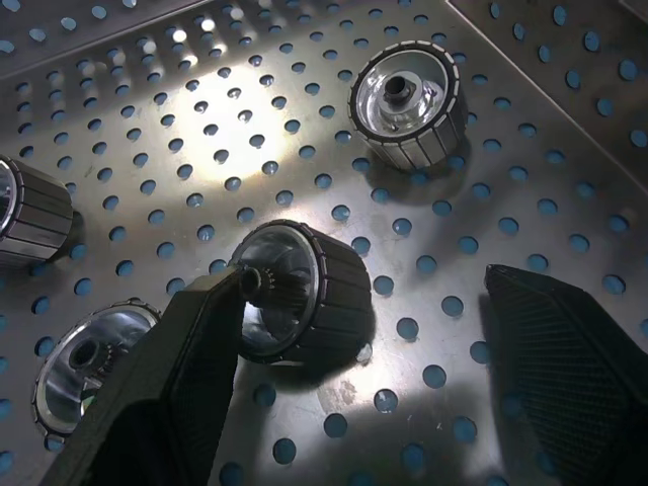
Input: How far into the scene is the shiny silver-grey metal roller at pixel column 408, row 110, counting from the camera? Roughly is fine. Write numbers in words.
Output: Five inches
Input: narrower than 0.69 inches, the shiny silver-grey metal roller at pixel column 408, row 110? Return a boolean.
Output: False
